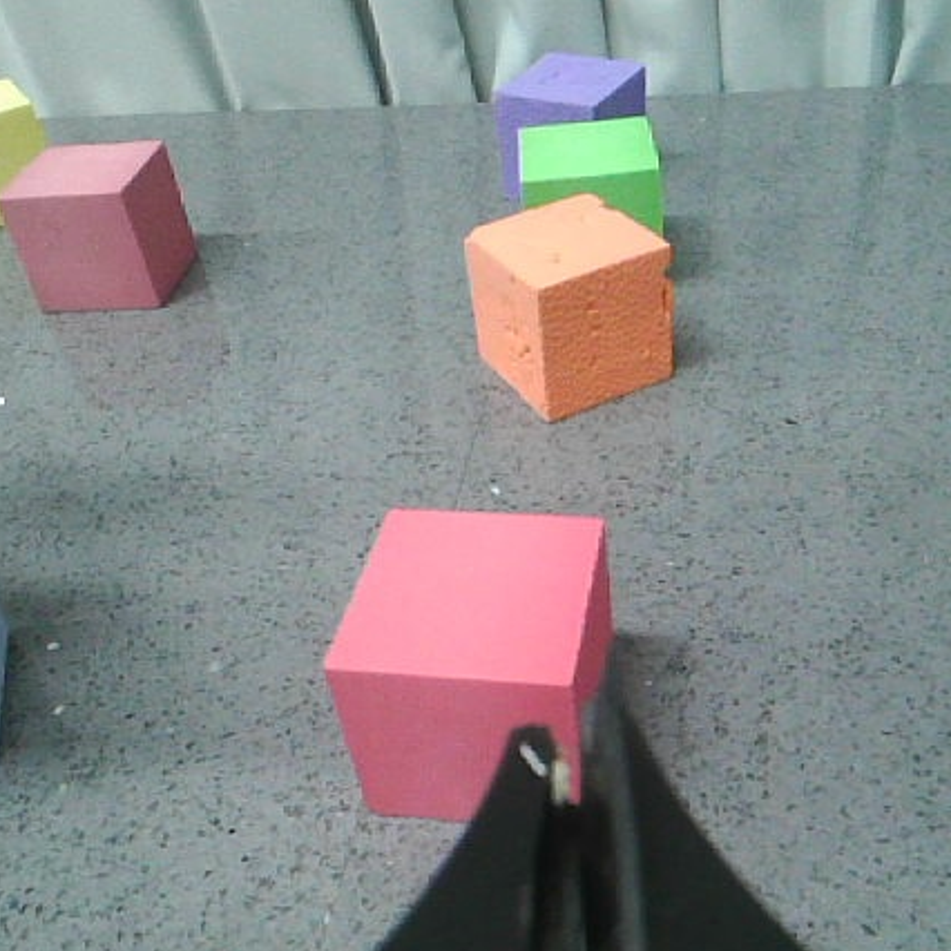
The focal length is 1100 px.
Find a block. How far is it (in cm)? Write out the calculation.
Position in the image: (476, 630)
Edge pixels: (462, 819), (473, 513)
Span in the image = sqrt((473 - 462)**2 + (819 - 513)**2) = 306 px
Physical span ~ 8.2 cm
Distance from the camera = focal length * physical span / span in the image = 1100 * 8.2 / 306 = 29.5 cm
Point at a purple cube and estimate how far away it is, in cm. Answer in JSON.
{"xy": [565, 85], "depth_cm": 56.6}
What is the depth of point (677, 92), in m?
0.713
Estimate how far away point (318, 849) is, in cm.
29.7
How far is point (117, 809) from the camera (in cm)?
31.3
